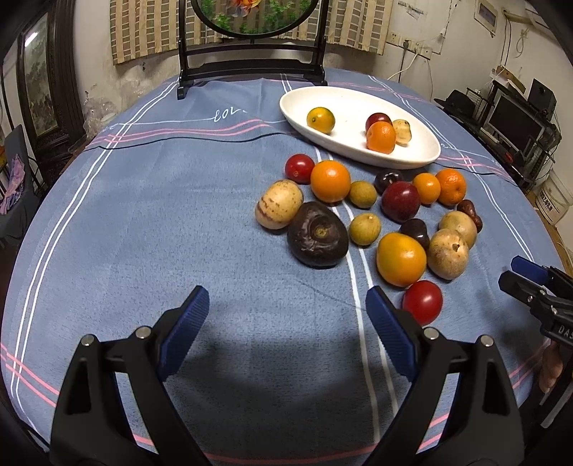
Query: Need the farther of the yellow-orange fruit at (400, 258) and the blue striped tablecloth at (143, 222) from the camera.
Result: The blue striped tablecloth
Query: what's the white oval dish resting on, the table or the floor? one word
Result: Table
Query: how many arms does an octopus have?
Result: Eight arms
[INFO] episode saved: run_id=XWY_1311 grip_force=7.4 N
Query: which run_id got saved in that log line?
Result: The saved run_id is XWY_1311.
Query: how far away is the yellow-green citrus at (320, 119) from the camera in this shot
I need it in mm.
Result: 253 mm
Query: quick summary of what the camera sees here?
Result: A gripper faces a table with a blue striped cloth, where small round fruits in red, orange, yellow and dark colours sit loose and in a white oval dish.
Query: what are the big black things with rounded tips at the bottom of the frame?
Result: They look like the gripper's own black fingers.
Query: How far is the deep red plum at (399, 200) from where the picture was taken, in mm?
Result: 179 mm
